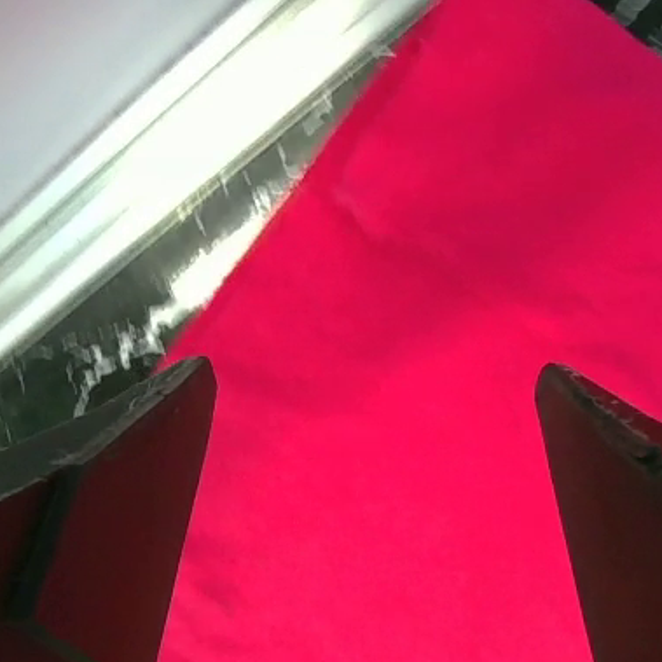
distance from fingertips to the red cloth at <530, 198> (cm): 10.3
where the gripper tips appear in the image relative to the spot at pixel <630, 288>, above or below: below
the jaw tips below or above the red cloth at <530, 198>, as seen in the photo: below
